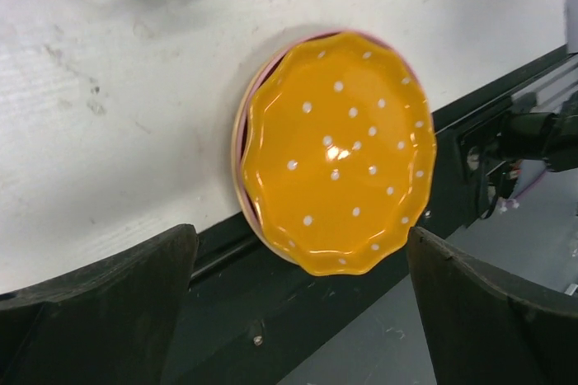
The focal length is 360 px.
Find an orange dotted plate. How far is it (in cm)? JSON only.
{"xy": [340, 150], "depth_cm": 30.2}
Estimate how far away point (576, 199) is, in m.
0.69
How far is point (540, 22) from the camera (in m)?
0.52
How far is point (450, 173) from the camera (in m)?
0.44
